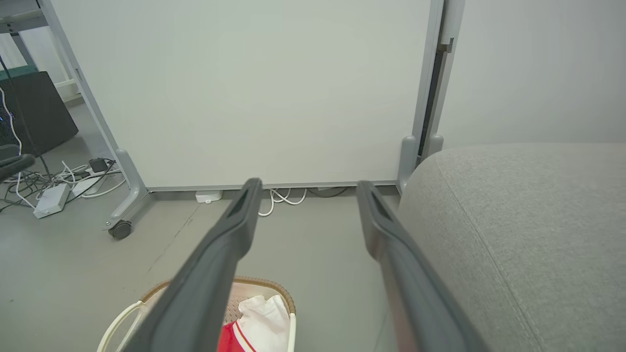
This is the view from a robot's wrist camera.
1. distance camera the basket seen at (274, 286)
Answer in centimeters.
43.2 cm
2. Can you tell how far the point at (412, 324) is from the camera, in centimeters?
5.5 cm
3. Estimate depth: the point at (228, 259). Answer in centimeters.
7.4 cm
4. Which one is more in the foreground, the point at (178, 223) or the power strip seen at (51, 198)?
the point at (178, 223)
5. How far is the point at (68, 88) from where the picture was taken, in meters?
2.221 m
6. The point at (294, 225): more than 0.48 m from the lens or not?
yes
